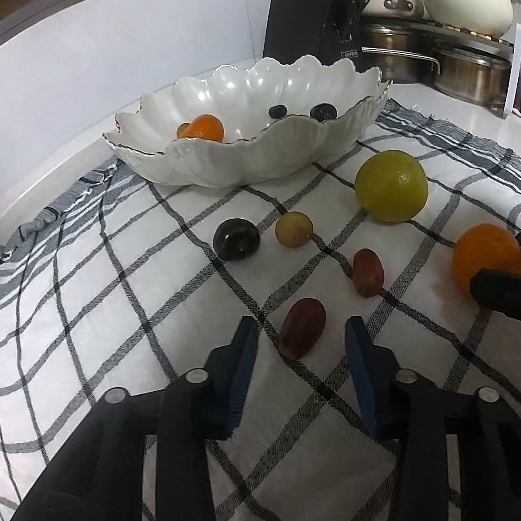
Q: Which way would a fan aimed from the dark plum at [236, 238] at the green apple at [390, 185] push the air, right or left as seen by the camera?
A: Right
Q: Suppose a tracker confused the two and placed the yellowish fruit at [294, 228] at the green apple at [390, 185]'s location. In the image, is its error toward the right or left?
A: Right
